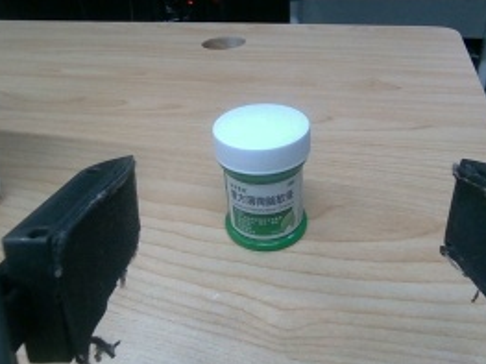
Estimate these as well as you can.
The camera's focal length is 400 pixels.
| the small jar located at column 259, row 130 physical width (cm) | 3.2 |
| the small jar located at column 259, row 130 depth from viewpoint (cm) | 16.5 |
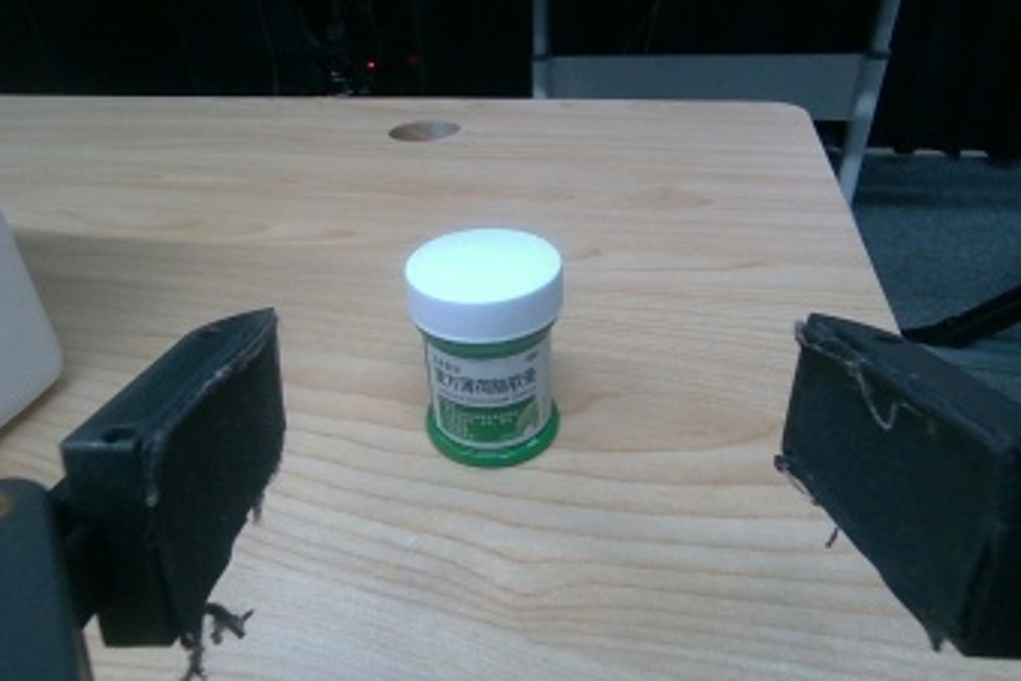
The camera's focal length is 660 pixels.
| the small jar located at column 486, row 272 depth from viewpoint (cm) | 16.5 |
